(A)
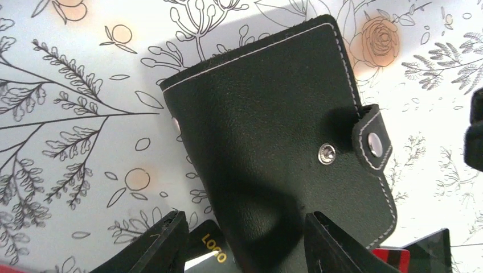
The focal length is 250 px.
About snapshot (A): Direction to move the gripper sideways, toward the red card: right.
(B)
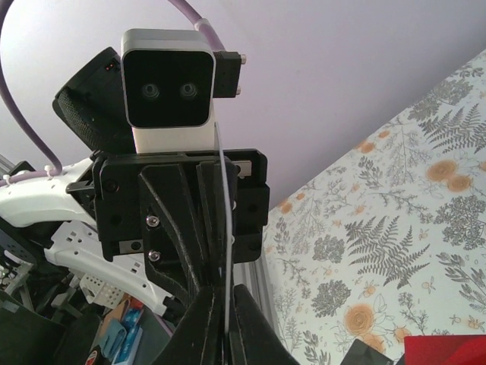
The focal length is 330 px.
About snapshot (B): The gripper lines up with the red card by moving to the right.
